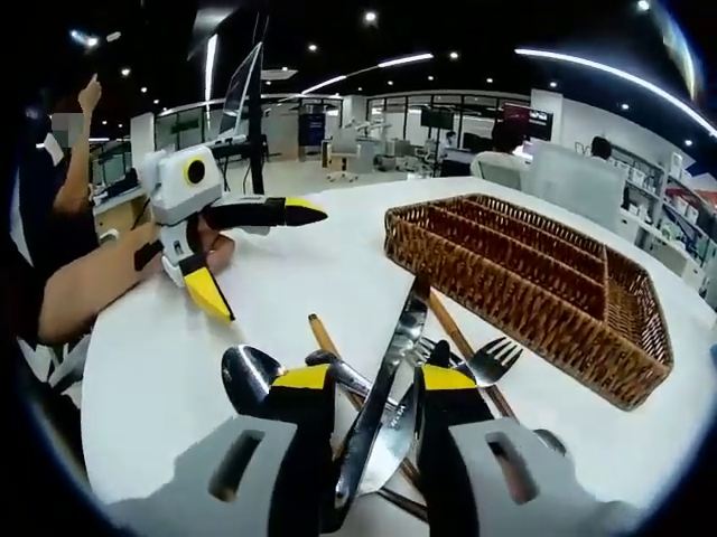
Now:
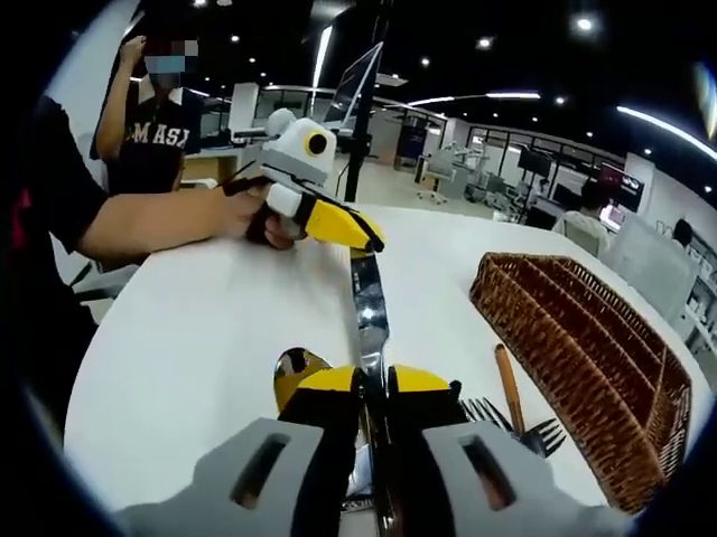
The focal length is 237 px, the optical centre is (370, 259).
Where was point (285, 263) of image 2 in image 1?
hidden
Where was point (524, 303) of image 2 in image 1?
[433, 243]
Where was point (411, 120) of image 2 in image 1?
[307, 108]
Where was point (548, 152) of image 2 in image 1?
[450, 106]
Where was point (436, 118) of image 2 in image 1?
[331, 99]
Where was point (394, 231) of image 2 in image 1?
hidden
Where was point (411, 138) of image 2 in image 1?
[311, 125]
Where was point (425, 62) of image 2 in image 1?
[312, 47]
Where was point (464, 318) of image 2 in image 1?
[383, 274]
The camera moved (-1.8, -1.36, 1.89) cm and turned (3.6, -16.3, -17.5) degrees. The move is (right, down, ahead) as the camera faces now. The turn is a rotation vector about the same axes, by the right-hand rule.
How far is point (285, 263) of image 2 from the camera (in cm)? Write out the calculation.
Match in image 1: hidden, so can't triangulate
Estimated depth ≈ 25.3 cm
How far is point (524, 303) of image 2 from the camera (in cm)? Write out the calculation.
Match in image 1: (433, 243)
Lens distortion: too large to triangulate
Estimated depth ≈ 17.3 cm
